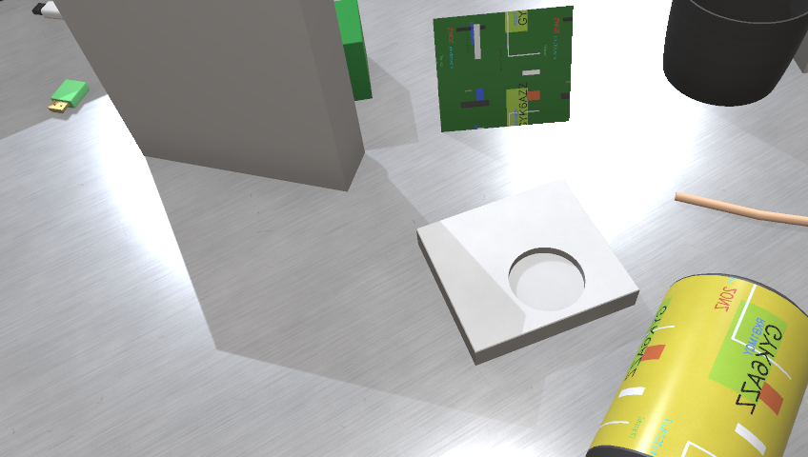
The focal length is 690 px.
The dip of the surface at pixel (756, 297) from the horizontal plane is 1°.
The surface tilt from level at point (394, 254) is 0°.
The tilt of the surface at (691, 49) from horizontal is 88°.
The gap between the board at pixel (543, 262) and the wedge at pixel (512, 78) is 6.6 cm.
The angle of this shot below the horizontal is 53°.
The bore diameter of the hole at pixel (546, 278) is 4.4 cm.
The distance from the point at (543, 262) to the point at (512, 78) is 14.2 cm.
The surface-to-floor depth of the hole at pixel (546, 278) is 0.6 cm.
